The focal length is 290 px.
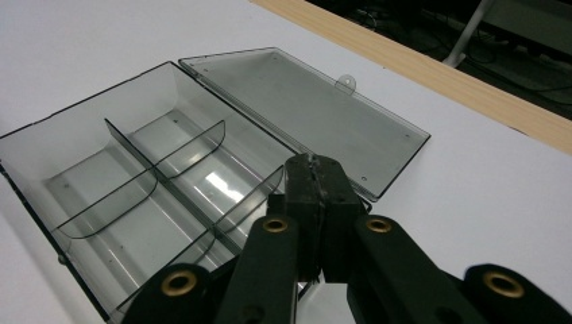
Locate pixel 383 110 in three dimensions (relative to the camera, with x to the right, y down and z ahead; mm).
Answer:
(92, -48, 273)

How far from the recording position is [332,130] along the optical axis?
9.94 inches

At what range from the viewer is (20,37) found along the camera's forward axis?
0.983 ft

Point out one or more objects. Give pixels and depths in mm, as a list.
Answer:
- box (135,182): 182 mm

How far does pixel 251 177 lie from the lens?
0.216 metres

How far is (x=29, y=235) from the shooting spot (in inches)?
7.04

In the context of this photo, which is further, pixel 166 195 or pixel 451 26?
pixel 451 26

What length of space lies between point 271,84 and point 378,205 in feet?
0.495

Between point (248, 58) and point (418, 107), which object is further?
point (248, 58)

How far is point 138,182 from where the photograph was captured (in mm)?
184

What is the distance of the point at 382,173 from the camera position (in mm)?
228

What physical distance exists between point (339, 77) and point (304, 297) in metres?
0.214

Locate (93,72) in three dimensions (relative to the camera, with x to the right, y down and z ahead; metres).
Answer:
(-0.181, -0.084, 0.275)

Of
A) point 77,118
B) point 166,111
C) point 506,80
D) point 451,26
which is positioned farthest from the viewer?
point 451,26

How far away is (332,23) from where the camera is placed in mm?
408

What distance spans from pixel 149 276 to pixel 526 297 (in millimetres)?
174

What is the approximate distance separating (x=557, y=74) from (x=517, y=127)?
1648 millimetres

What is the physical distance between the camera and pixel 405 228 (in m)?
0.201
